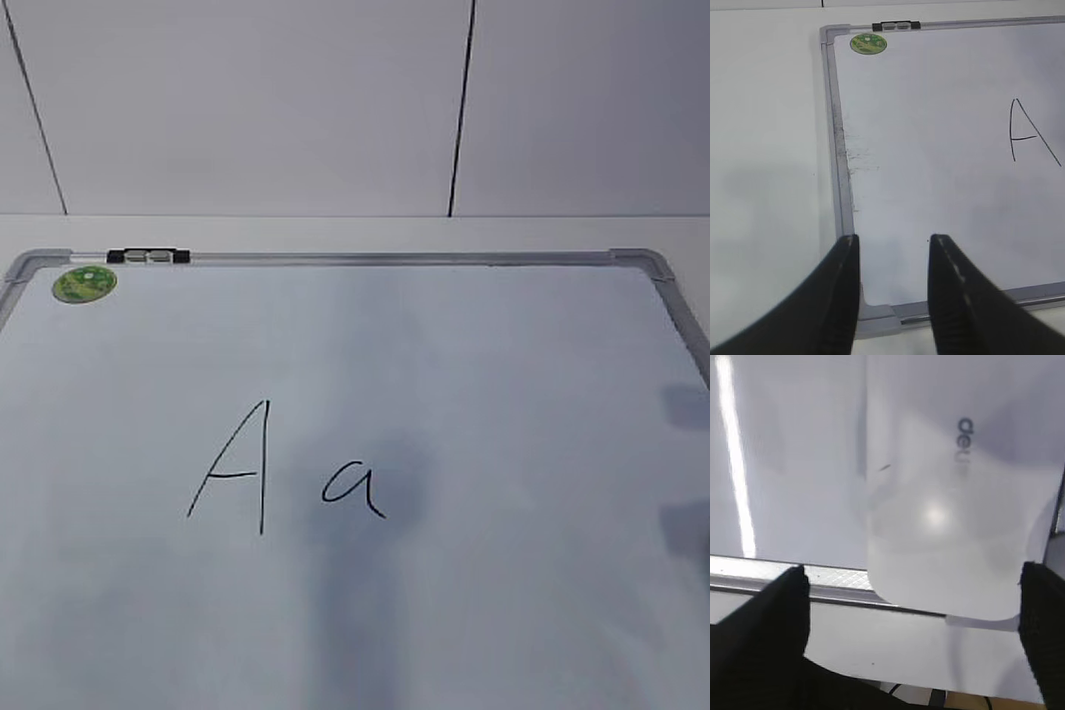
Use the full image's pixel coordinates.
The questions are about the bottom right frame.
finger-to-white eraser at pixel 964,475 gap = 4.0 centimeters
